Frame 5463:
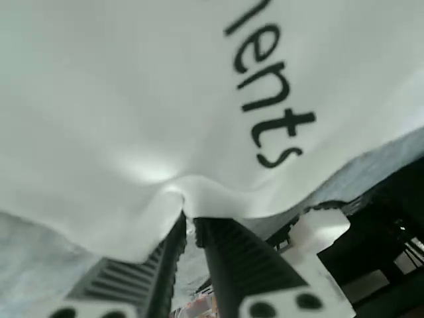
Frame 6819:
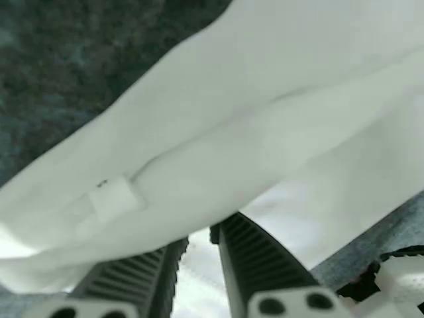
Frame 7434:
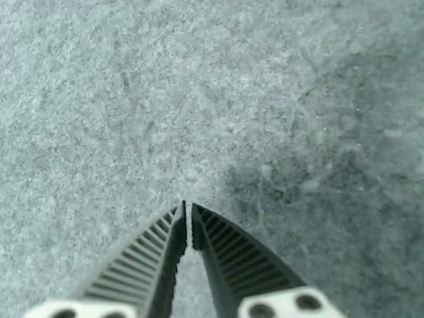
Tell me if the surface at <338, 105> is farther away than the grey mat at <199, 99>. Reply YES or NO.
NO.
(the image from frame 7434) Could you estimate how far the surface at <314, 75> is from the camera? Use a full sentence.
The camera sees the surface at <314, 75> at a depth of 5.7 inches.
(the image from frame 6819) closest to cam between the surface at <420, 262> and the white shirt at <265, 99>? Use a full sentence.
Of the surface at <420, 262> and the white shirt at <265, 99>, the camera is closer to the white shirt at <265, 99>.
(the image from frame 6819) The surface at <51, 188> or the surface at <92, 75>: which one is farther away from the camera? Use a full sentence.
Given the surface at <51, 188> and the surface at <92, 75>, the farther one from the lens is the surface at <51, 188>.
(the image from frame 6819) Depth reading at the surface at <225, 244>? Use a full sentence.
The estimated depth of the surface at <225, 244> from the camera is 5.1 inches.
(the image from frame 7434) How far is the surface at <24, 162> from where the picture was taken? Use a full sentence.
Looking through the camera, the surface at <24, 162> is about 7.7 inches away.
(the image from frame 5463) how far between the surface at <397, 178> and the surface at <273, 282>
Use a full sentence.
From the surface at <397, 178> to the surface at <273, 282> it is 6.7 inches.
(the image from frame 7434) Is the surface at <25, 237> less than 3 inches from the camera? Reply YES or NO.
NO.
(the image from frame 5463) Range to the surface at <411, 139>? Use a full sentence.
The distance between the lens and the surface at <411, 139> is 6.8 inches.
